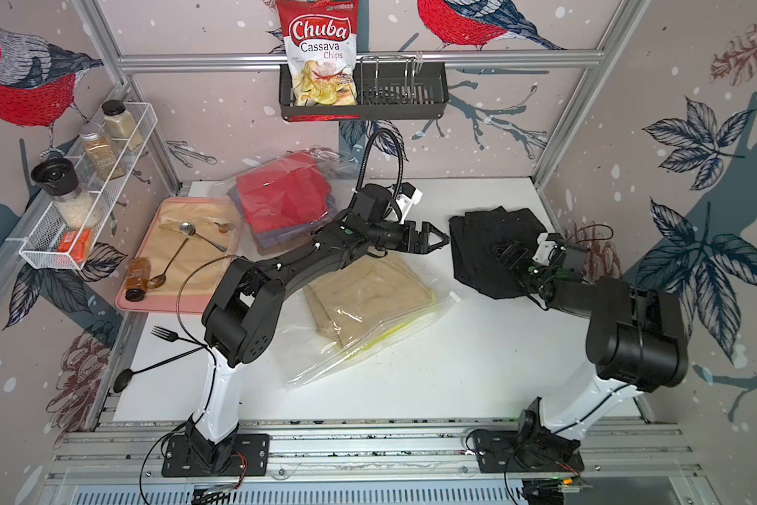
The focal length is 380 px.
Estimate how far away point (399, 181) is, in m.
0.804
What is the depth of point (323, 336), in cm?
86.3
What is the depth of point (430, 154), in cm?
122.5
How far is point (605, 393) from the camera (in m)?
0.532
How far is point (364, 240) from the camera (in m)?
0.716
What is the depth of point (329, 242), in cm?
66.4
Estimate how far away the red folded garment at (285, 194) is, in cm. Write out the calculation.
Endpoints: (243, 207), (327, 180)
Real span ≈ 24.1 cm
Span in the image = √((327 - 243)² + (207 - 180)²) = 88 px
Depth = focal length × real span / span in the image = 380 × 24.1 / 88 = 104.1 cm
